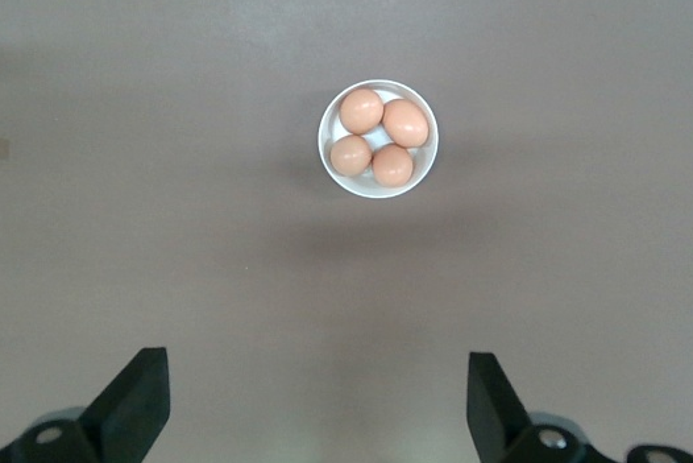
Question: What side-to-side motion aligns the claw with the small smooth orange-brown oval egg seen at 360,114?
Answer: right 0.7 inches

Question: so is the bowl seen at 362,186 left of the tool tip or what
Answer: nope

Question: I need the approach-axis distance from the fingertips to the small smooth orange-brown oval egg seen at 360,114.
Answer: around 13.7 inches

Question: With 30 inches more along my pointing direction, would I still be short of the bowl seen at 362,186?
Answer: nope

Question: I want to point straight at the small smooth orange-brown oval egg seen at 360,114. In my camera view, up or down?
Answer: up

Question: My hand camera: how far up or down to the bowl seen at 362,186 from my aim?
Answer: up 0.3 inches

